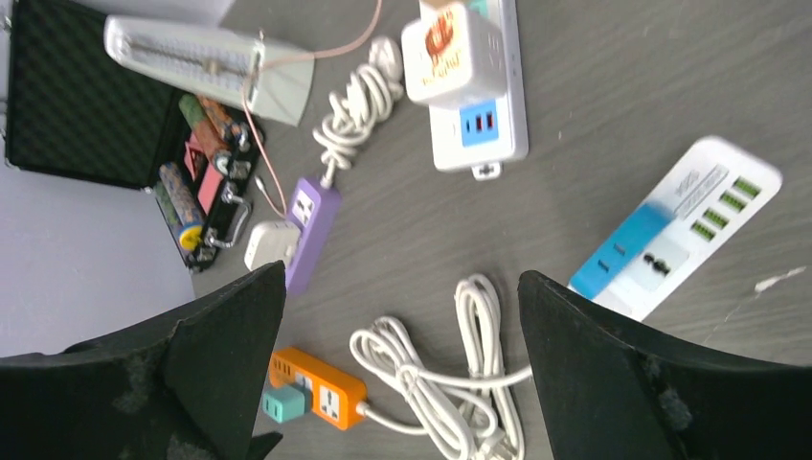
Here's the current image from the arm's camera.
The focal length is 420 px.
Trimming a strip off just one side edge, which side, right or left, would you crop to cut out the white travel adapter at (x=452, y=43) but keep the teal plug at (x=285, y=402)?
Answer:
Right
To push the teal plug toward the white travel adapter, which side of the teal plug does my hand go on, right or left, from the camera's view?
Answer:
Left
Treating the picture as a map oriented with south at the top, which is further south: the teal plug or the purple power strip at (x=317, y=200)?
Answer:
The purple power strip
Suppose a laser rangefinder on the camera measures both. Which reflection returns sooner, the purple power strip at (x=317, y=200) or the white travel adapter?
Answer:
The white travel adapter
